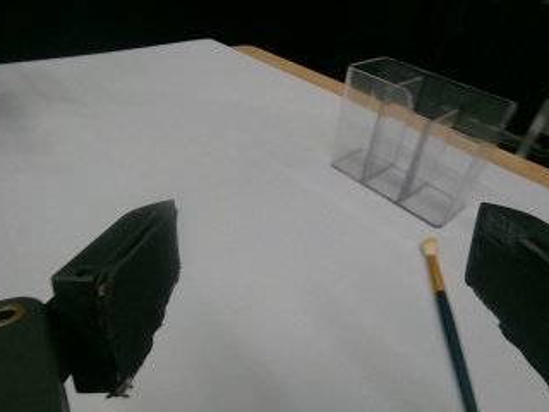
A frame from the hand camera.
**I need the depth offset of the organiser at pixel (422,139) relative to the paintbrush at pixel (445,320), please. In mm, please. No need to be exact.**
54

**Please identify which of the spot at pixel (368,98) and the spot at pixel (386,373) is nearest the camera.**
spot at pixel (386,373)

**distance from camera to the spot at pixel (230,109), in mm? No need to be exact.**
466

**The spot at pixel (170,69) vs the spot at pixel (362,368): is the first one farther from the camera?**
Yep.

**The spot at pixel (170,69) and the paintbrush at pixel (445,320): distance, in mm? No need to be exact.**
497

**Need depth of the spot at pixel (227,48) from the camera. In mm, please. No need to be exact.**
664

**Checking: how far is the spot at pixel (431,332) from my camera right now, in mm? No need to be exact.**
232

